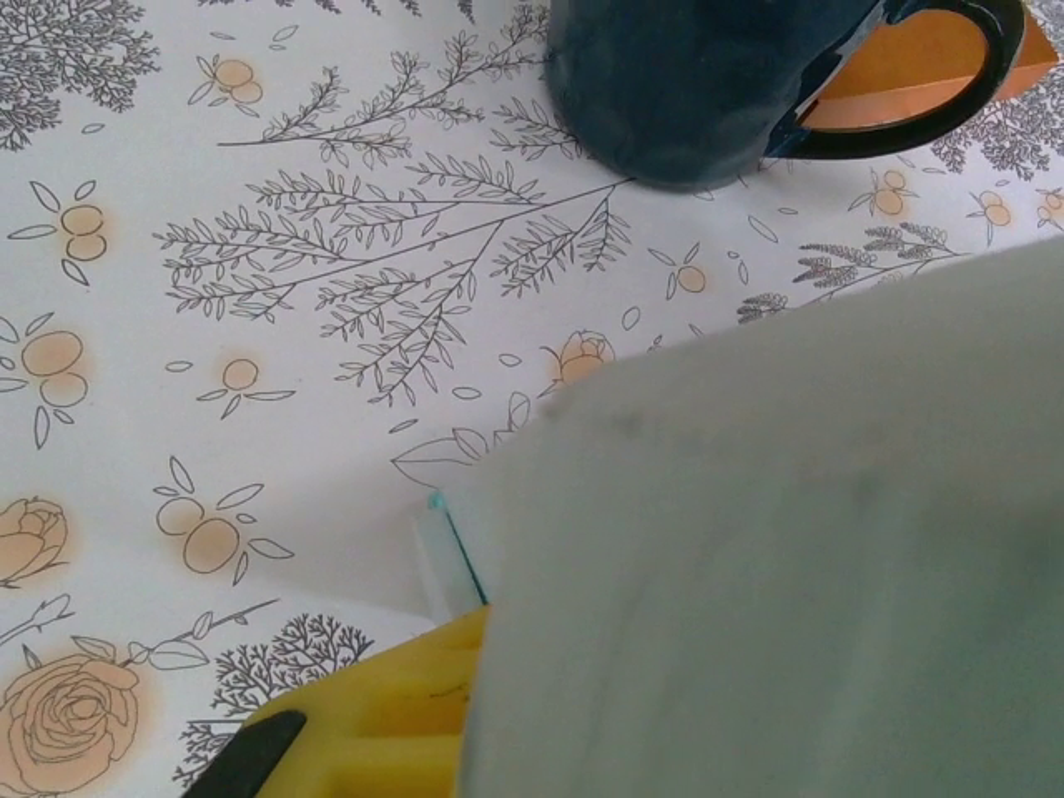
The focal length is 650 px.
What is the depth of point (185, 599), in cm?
14.5
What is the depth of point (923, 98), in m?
0.239
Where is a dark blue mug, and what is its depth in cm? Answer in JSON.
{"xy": [682, 92], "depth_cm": 16.9}
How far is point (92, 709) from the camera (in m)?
0.135
